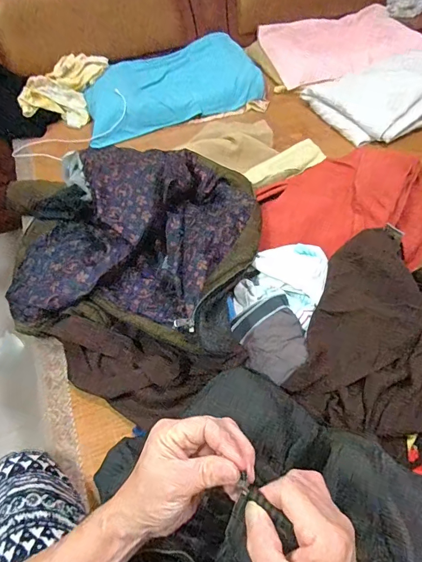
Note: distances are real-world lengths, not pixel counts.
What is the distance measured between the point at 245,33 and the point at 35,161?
107.2 cm

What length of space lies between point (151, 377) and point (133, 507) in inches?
15.36

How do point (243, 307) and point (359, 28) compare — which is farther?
point (359, 28)

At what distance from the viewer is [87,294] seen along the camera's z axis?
79.1cm

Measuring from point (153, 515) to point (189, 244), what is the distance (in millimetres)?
516

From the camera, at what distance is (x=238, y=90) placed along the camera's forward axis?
1416 mm

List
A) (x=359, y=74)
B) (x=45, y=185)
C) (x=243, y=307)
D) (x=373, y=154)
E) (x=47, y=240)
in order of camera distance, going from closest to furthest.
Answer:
(x=243, y=307)
(x=373, y=154)
(x=47, y=240)
(x=45, y=185)
(x=359, y=74)

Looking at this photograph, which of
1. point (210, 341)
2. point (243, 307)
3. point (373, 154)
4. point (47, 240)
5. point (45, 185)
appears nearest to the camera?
point (210, 341)

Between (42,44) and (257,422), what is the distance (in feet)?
5.512

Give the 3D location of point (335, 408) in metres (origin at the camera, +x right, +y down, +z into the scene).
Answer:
(0.208, 0.211, 0.627)

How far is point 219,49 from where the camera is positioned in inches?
57.56

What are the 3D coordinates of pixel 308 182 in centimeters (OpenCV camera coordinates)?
(23.1, -23.3, 89.4)

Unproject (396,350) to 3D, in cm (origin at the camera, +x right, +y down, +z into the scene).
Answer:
(31.9, 12.0, 64.8)

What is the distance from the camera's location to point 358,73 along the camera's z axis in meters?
1.458

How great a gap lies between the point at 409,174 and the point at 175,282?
56.8 cm

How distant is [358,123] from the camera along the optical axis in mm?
1217

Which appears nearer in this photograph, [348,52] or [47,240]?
[47,240]

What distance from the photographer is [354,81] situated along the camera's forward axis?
139.0 centimetres

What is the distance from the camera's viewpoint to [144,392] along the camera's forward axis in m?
0.683

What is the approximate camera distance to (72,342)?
2.517 feet

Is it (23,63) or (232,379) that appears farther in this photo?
(23,63)

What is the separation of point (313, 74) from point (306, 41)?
0.220m

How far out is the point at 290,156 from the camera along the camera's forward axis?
1031 mm
